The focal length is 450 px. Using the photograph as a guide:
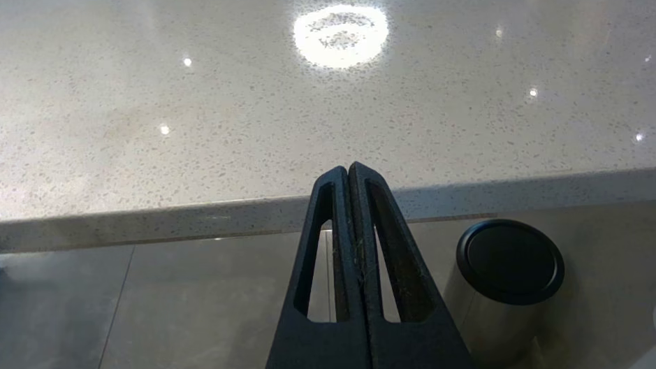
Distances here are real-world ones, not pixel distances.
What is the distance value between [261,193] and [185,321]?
3.142 ft

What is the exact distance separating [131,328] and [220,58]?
37.18 inches

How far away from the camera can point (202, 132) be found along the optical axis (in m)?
0.397

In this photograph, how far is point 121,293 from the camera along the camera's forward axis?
1232 mm

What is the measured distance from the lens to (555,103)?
0.386m

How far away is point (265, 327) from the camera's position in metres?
1.137

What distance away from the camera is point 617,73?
408 mm

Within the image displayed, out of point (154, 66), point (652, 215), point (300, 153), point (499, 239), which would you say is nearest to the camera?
point (300, 153)

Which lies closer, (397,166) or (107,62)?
(397,166)

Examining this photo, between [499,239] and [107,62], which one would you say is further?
[499,239]

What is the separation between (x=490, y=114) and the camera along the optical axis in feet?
1.252

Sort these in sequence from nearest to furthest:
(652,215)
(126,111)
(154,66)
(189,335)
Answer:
(126,111) < (154,66) < (652,215) < (189,335)

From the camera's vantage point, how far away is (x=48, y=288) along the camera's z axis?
1257 millimetres

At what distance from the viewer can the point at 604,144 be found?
0.348m

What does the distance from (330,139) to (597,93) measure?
0.233 metres

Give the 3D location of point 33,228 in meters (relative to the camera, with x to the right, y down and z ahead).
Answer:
(-0.236, 0.036, 0.348)

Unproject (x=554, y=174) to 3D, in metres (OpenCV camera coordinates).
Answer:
(0.166, -0.007, 0.332)

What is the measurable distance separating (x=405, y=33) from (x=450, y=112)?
13.9cm

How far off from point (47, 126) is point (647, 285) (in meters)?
0.832

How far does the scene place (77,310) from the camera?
47.33 inches

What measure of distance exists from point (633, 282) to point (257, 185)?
2.223ft

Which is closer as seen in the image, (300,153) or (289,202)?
(289,202)

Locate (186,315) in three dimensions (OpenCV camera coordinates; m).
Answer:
(-0.379, 0.353, 1.177)
